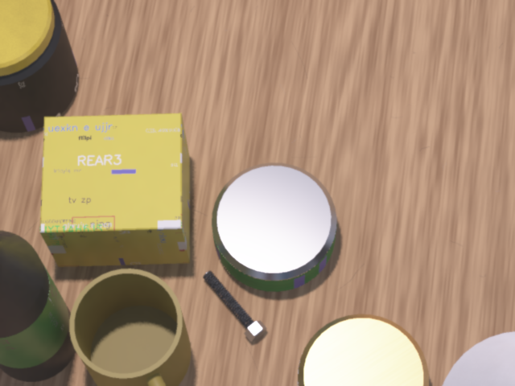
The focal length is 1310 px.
The scene depth at the bolt at pixel (x=236, y=308) is 88.7 centimetres.
The picture puts the box at pixel (x=116, y=190) at a depth of 85.0 centimetres.
The camera's distance to the can at pixel (x=273, y=227) comes out to 88.0 centimetres.
The range from the camera to the spot at pixel (x=35, y=297) is 75.7 centimetres.
Measured in 3D, the distance from the can at pixel (x=273, y=227) to the spot at pixel (x=90, y=320) is 13.7 centimetres.
